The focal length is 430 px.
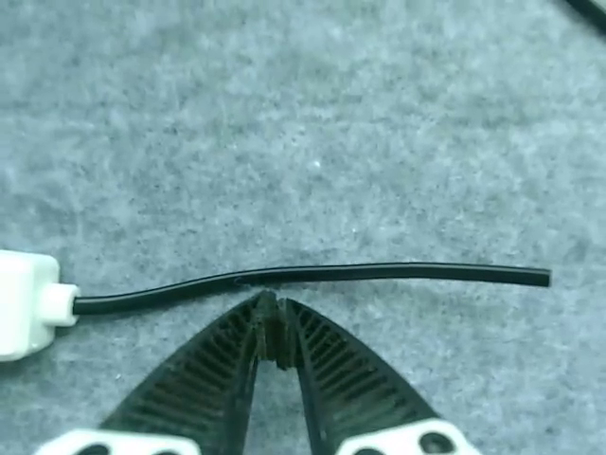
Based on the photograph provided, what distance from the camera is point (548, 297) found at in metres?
0.14

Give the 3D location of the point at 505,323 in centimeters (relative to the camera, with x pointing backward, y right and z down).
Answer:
(-13.5, 6.0, 3.0)

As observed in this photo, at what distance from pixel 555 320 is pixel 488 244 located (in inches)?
1.25

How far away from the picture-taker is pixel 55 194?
0.13 m

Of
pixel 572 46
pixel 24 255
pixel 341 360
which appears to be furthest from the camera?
pixel 572 46

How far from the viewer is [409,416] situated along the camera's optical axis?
8.0 cm

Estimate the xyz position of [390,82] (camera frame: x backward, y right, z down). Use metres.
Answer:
(-0.139, 0.025, -0.047)

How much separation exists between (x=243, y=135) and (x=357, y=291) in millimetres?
61

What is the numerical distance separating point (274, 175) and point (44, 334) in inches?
3.26

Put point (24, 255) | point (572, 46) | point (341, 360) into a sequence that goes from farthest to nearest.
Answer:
point (572, 46), point (24, 255), point (341, 360)

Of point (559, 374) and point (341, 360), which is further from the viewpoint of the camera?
point (559, 374)

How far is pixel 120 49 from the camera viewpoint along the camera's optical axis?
135 millimetres

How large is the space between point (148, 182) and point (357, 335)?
0.08m

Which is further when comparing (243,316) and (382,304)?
(382,304)

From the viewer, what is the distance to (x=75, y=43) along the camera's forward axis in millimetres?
136

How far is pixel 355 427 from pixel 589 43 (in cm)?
14.6

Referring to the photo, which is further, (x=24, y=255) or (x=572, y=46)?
(x=572, y=46)

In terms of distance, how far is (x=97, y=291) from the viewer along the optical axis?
0.13 meters

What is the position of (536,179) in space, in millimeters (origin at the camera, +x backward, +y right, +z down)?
(-138, 71, -16)

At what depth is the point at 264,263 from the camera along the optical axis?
13.3 centimetres

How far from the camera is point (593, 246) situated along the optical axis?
0.14 meters

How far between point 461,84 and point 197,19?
0.287 ft

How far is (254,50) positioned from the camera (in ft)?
0.45
